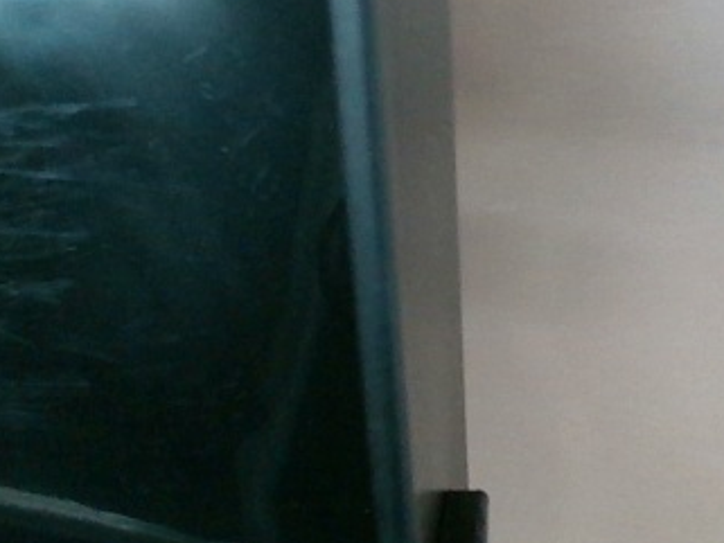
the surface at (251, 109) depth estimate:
21.7 cm
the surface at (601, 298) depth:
29.3 cm
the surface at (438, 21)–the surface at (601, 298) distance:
16.8 cm
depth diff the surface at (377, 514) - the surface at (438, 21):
-3.6 cm
